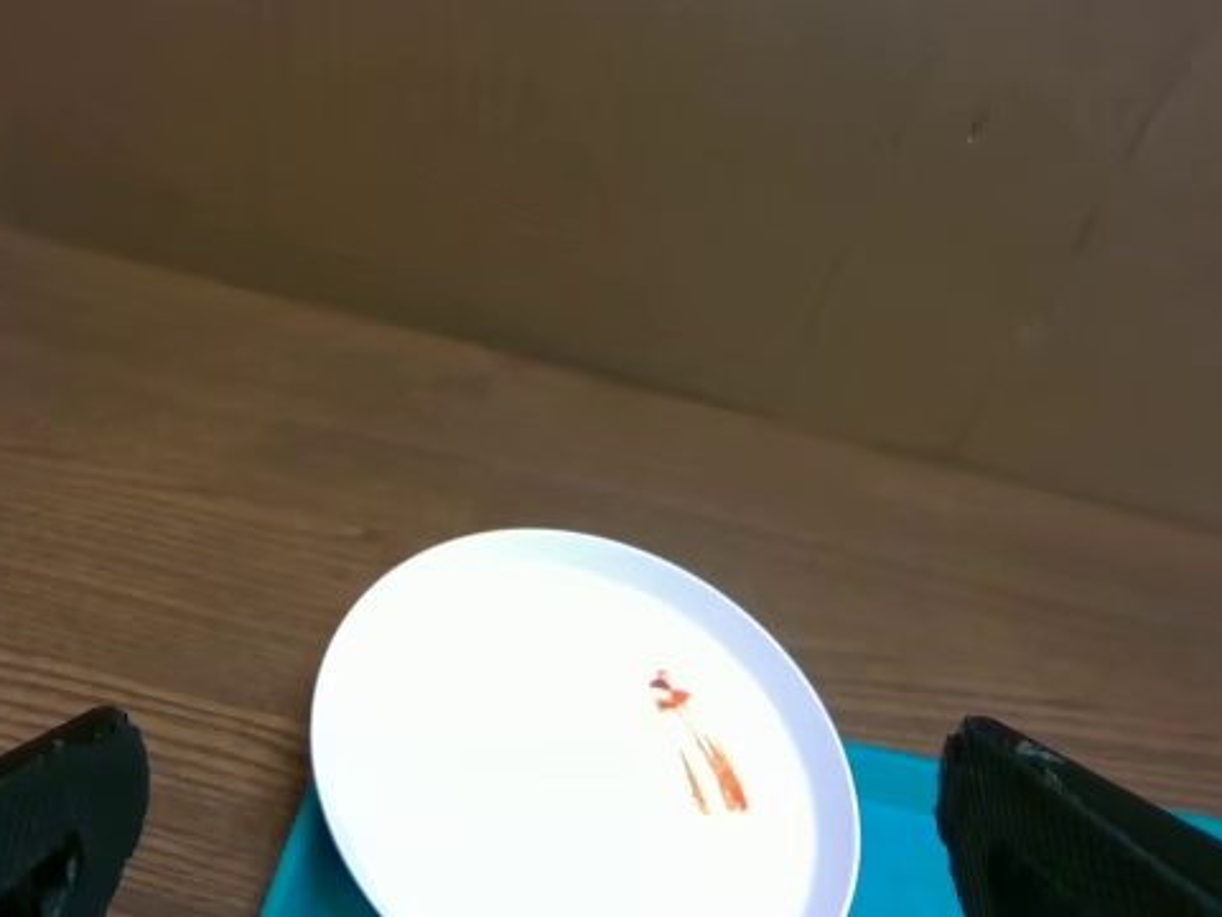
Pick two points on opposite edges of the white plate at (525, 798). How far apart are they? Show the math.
Physical size: about 18.6 cm
Edge pixels: (311, 723), (831, 723)
Apparent size = 831 - 311 = 520 px
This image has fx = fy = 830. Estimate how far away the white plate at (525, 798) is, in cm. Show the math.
Depth = focal length * physical size / apparent size = 830 * 18.6 / 520 = 29.7 cm
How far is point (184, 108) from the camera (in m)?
0.600
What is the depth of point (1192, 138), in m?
0.509
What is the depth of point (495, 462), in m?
0.487
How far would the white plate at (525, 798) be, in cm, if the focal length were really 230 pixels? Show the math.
Depth = focal length * physical size / apparent size = 230 * 18.6 / 520 = 8.2 cm
